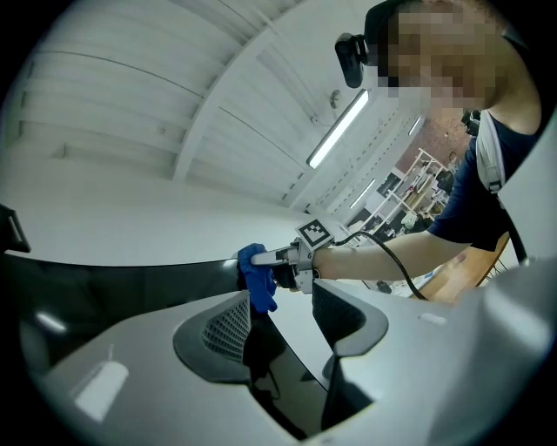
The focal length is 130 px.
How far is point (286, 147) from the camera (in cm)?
154.7
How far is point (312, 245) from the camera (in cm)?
26.1
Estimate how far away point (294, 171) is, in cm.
194.5
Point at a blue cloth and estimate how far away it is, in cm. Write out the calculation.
Location: (258, 276)
Edge pixels: (245, 283), (274, 274)
Apparent size = sqrt((274 - 245)**2 + (283 - 274)**2) = 30 px
True size ~ 6.7 cm
Depth = focal length * true size / apparent size = 130 * 6.7 / 30 = 29.0 cm
